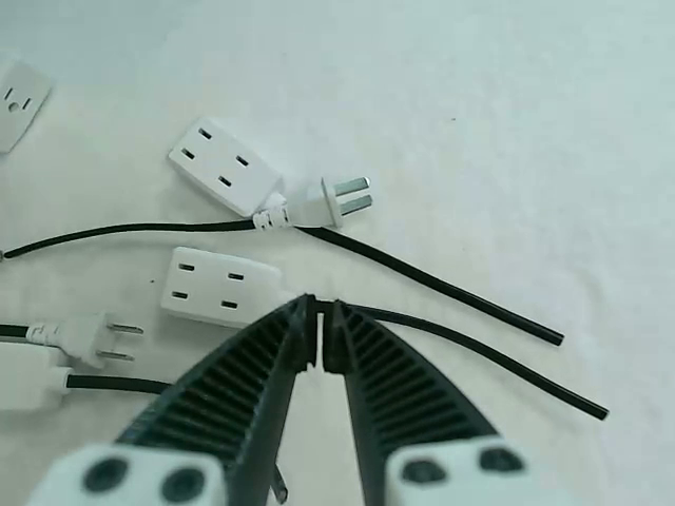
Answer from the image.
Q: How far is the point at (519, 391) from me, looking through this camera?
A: 0.196 m
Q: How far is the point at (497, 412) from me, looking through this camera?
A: 0.194 m
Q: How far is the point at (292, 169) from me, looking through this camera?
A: 0.234 m
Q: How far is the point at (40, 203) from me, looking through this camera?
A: 0.243 m
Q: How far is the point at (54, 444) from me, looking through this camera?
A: 0.207 m
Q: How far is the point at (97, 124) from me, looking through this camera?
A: 0.253 m
